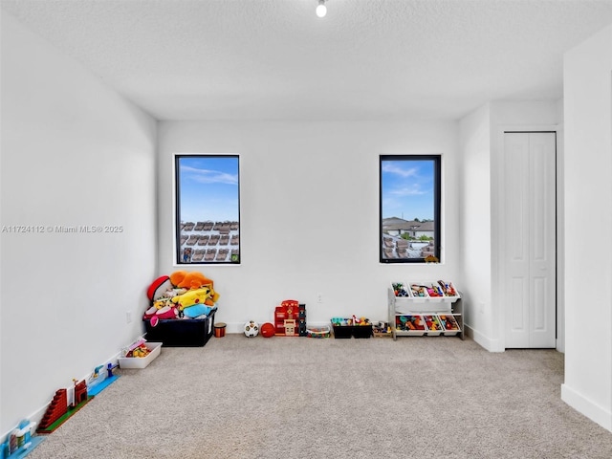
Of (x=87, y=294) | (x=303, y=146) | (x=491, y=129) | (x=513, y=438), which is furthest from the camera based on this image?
(x=303, y=146)

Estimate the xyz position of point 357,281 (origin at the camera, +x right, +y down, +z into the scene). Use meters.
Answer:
(0.63, 0.64, 4.02)

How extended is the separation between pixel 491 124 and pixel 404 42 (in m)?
1.63

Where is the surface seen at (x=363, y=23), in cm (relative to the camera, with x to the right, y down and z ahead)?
(37, -130, 206)

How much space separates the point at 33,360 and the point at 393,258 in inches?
139

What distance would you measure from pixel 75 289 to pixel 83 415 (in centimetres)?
89

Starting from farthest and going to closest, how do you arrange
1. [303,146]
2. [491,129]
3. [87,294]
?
[303,146] > [491,129] > [87,294]

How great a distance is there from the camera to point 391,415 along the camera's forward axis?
2203 mm

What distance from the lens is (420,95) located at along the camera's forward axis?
10.6ft

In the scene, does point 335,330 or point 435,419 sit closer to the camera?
point 435,419

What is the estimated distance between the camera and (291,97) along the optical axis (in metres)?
3.24

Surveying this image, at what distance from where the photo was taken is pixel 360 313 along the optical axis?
4.02m

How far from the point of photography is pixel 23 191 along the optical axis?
2.05 meters

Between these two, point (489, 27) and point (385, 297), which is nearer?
point (489, 27)

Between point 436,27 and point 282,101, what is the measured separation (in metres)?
1.65

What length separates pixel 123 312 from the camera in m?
3.19

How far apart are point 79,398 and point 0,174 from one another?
1.64m

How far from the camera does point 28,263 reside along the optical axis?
6.80 ft

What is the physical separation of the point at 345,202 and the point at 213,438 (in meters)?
2.79

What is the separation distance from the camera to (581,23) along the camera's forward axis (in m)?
2.07

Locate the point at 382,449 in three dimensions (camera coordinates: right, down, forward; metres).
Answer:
(0.43, 1.26, 1.86)

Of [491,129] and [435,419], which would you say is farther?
[491,129]

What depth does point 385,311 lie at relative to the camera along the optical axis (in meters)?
4.02
